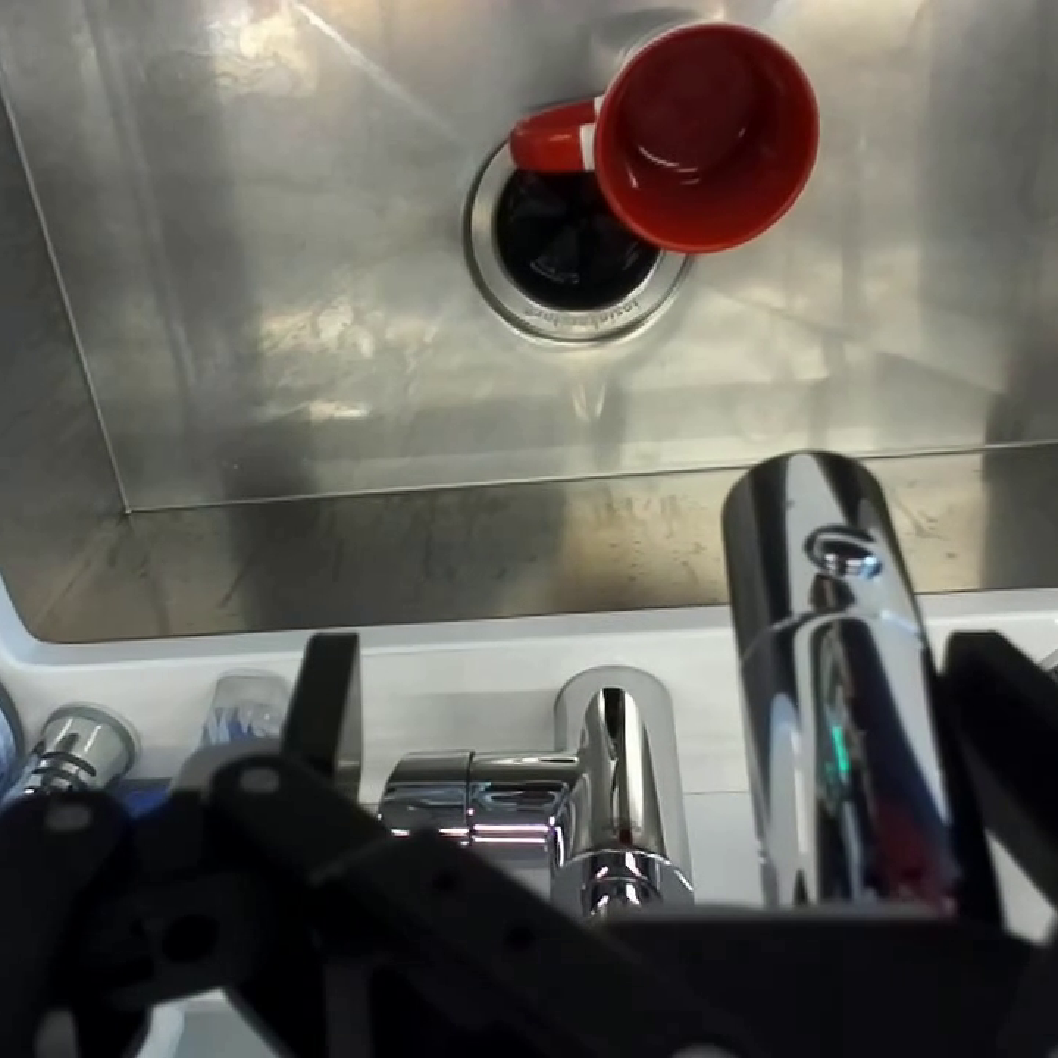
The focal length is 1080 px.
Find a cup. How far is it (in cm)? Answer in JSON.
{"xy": [695, 134], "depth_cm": 51.0}
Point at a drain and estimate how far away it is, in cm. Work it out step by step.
Pixel: (578, 281)
Edge pixels: (476, 185), (640, 325)
Span in the image = √((640 − 476)² + (325 − 185)²) = 216 px
Actual span ≈ 11.5 cm
Depth = focal length × actual span / span in the image = 1080 × 11.5 / 216 = 57.5 cm
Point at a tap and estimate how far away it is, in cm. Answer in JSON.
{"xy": [826, 614], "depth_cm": 15.4}
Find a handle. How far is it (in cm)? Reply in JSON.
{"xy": [551, 137], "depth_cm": 44.9}
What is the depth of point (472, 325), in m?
0.59
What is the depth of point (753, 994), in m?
0.09
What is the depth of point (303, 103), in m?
0.54
